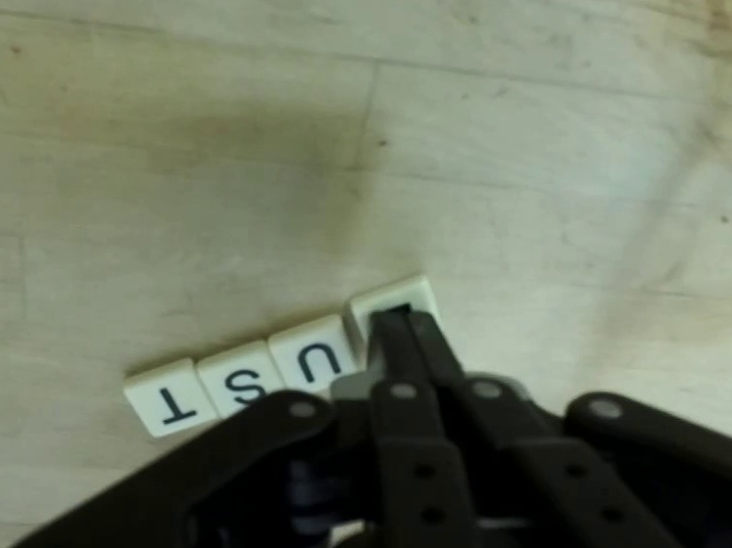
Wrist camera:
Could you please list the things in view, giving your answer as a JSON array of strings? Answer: ["letter tiles", "black gripper", "wooden surface"]
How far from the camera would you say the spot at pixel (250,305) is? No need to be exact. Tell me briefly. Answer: Close to 17 cm.
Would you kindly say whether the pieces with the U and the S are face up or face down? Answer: Face up.
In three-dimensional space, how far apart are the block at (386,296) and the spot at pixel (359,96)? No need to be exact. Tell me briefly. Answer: approx 5 cm
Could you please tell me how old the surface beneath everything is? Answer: Sorry, I can't tell its age.
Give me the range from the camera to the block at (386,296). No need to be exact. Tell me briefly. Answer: Estimated at 17 cm.
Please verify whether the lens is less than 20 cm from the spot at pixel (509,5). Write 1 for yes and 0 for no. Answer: 1
